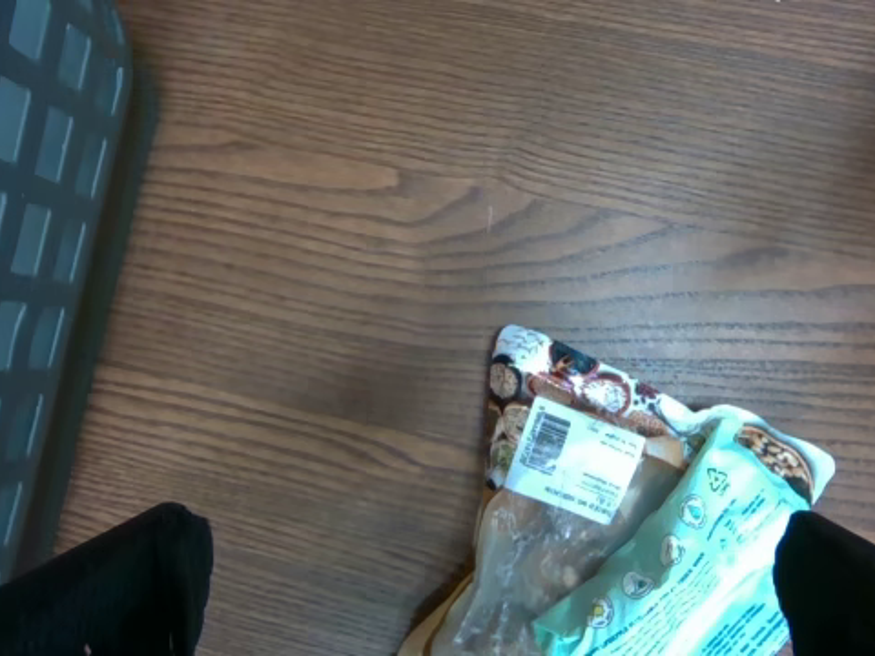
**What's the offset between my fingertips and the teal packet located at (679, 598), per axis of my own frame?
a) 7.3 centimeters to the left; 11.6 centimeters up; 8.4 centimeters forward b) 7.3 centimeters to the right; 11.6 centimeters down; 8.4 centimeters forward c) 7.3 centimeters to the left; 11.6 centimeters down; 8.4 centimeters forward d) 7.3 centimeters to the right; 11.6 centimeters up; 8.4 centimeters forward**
b) 7.3 centimeters to the right; 11.6 centimeters down; 8.4 centimeters forward

